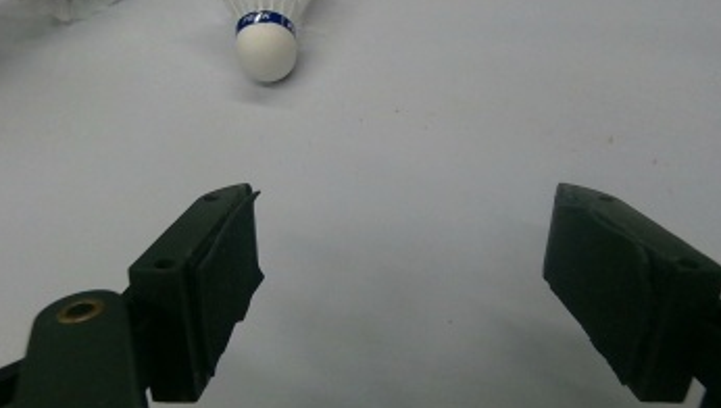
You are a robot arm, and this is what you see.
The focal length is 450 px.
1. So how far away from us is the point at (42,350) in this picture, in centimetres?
It's about 5.8 centimetres away.
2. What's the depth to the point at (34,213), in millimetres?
179 millimetres or so.
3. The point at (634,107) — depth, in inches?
6.0 inches.
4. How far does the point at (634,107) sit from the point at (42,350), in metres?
0.171 metres or so.
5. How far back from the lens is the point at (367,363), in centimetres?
The point at (367,363) sits about 11.7 centimetres away.
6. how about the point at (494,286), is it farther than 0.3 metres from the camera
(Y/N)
N
